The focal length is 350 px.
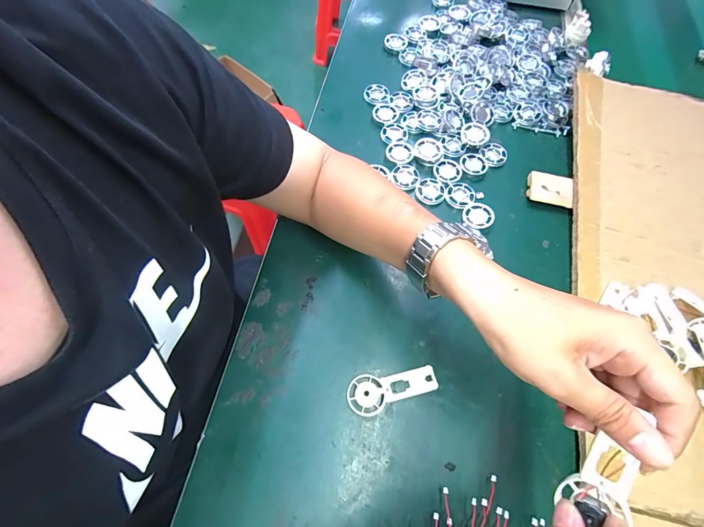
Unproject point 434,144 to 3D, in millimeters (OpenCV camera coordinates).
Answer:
(118, -171, 503)

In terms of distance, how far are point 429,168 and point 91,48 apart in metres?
0.394

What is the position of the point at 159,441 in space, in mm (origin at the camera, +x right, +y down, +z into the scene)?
(-148, 137, 270)

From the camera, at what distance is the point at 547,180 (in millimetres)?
481

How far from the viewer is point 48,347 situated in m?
0.188

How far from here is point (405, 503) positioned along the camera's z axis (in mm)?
330

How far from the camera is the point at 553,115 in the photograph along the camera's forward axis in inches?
21.22

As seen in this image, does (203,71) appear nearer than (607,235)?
Yes

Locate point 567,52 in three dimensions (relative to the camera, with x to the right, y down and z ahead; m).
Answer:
(0.379, -0.372, 0.618)

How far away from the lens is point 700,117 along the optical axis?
53.4cm

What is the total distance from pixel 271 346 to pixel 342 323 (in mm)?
83

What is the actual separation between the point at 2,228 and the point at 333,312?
0.292 metres

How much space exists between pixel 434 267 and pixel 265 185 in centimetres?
17.1

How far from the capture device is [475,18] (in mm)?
637

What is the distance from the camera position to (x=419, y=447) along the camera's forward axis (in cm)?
35.3

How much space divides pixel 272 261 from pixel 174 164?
0.201 m

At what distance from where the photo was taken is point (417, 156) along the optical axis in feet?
1.627

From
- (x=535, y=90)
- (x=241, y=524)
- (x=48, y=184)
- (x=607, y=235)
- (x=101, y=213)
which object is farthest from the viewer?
(x=535, y=90)

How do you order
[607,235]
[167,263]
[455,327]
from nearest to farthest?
1. [167,263]
2. [455,327]
3. [607,235]

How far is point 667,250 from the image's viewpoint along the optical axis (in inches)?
17.43

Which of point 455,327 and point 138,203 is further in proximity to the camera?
point 455,327

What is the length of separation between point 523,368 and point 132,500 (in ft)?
0.947

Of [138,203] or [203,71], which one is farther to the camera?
[203,71]
